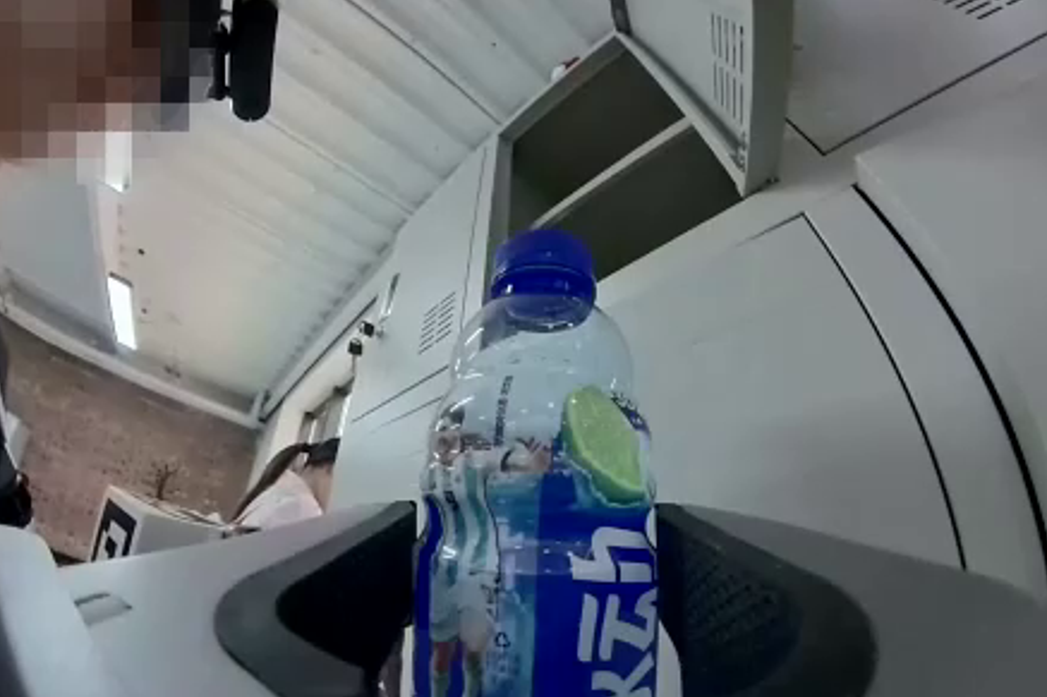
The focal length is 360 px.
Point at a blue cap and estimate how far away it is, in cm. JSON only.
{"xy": [537, 262], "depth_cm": 11.1}
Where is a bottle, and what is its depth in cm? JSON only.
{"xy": [537, 561], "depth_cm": 6.7}
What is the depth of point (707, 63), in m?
0.22
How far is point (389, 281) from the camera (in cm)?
63.1
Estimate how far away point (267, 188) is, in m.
1.72
